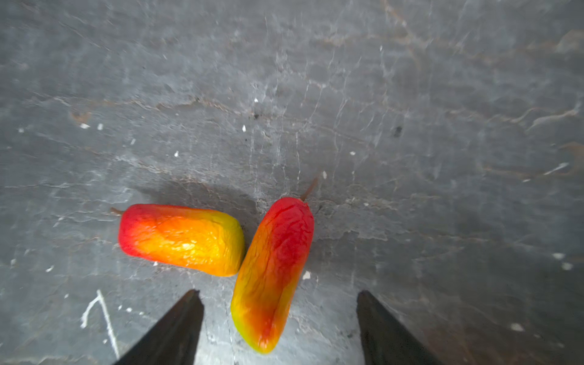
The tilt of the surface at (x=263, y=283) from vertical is 78°.
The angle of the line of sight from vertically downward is 8°.
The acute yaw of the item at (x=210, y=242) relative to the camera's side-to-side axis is 12°.
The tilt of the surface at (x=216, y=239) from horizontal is 17°.
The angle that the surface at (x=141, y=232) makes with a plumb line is 86°.
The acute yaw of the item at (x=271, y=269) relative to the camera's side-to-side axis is 70°.
